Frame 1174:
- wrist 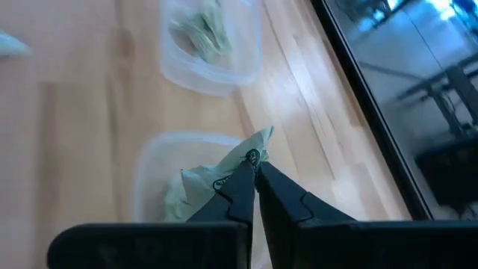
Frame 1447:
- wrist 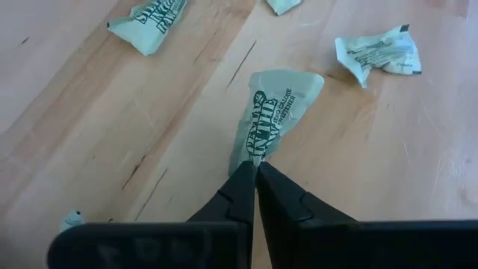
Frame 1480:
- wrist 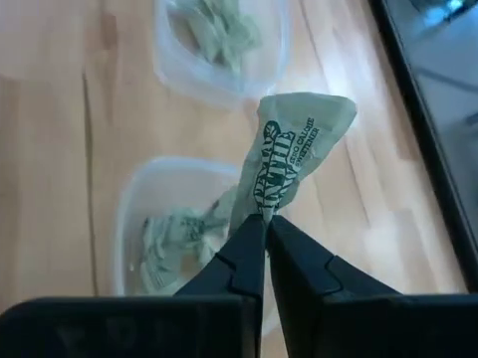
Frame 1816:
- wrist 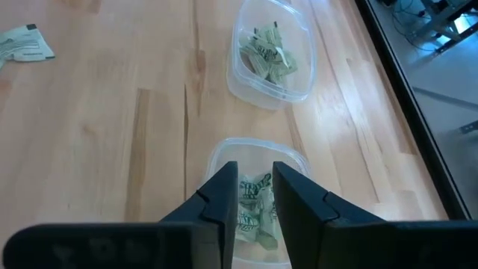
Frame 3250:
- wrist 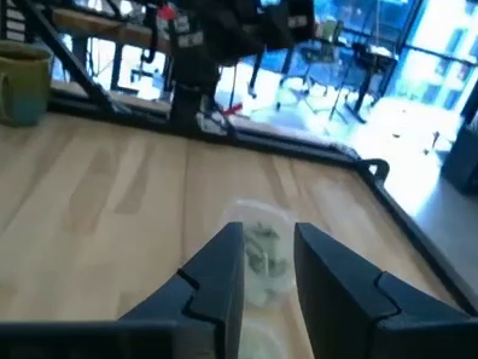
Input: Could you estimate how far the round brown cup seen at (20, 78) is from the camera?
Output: Looks like 55 centimetres.
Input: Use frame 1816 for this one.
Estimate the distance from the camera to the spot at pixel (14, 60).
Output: About 19 centimetres.
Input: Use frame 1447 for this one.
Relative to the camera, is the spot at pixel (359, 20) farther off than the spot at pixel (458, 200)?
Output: yes
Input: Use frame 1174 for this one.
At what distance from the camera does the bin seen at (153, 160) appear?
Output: The bin seen at (153, 160) sits about 19 centimetres away.
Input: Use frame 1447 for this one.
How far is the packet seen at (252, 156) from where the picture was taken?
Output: 11 centimetres.
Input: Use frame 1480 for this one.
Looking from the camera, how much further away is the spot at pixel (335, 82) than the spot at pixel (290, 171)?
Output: It's 23 centimetres farther away.
